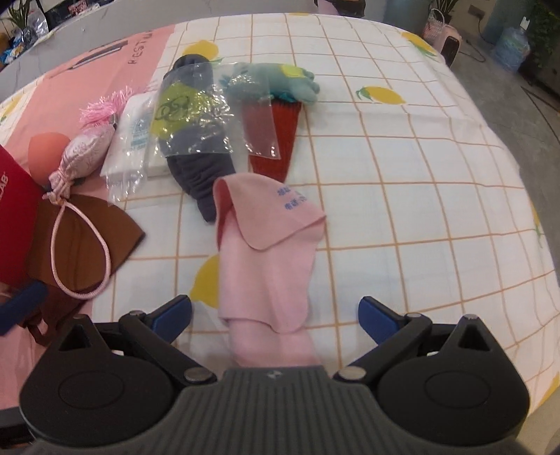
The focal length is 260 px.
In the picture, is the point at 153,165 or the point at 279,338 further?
the point at 153,165

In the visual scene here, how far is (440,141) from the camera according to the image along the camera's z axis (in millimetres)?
201

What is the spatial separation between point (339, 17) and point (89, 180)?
0.411 metres

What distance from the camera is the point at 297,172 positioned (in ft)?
0.610

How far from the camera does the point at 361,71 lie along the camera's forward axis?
9.42 inches

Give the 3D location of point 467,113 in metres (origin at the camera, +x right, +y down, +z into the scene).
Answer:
(0.218, -0.139, 0.219)

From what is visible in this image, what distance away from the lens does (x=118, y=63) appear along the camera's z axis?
0.255m

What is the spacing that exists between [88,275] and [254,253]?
0.412ft

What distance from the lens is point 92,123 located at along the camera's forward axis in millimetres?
214

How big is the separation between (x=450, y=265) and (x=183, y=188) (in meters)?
0.196

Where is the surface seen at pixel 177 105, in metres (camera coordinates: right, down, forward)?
(-0.067, -0.086, 0.152)

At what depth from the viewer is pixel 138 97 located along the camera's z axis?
20.4cm

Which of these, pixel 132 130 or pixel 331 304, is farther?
pixel 132 130

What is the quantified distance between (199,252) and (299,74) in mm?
160

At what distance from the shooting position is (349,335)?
0.478ft

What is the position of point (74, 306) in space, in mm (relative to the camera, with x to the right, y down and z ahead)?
(-149, 53, 145)

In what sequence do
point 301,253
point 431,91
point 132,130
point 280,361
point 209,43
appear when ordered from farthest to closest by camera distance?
point 209,43 → point 431,91 → point 132,130 → point 301,253 → point 280,361

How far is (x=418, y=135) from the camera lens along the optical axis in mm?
202

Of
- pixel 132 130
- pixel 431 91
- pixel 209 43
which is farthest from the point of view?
pixel 209 43

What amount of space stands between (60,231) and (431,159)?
0.322 m

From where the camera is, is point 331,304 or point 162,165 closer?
point 331,304

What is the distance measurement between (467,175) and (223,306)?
0.227 meters

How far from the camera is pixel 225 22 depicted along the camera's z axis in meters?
0.281
